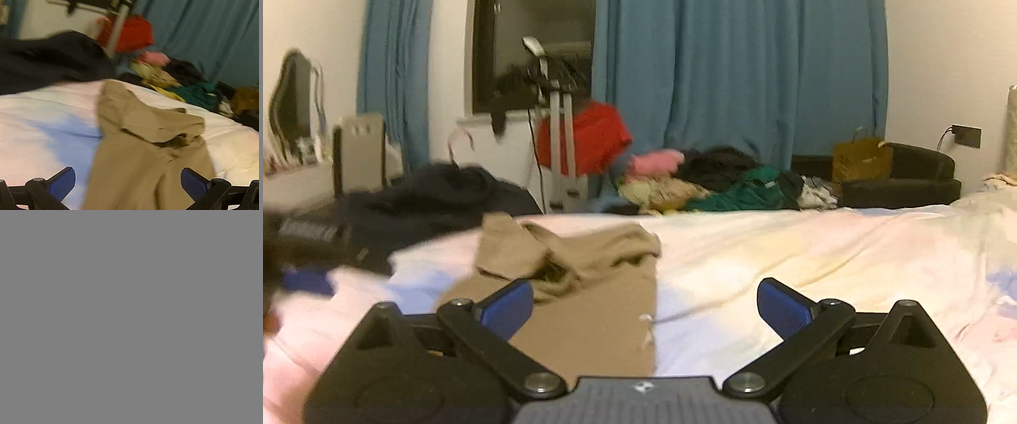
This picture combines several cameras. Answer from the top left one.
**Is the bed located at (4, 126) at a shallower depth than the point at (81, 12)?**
yes

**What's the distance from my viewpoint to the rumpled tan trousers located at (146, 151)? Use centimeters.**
29.5 cm

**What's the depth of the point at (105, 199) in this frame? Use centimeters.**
21.3 cm

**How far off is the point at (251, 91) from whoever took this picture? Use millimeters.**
1453 mm

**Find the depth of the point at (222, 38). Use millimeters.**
1459 mm

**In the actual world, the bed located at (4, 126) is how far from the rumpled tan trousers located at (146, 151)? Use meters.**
0.247 m

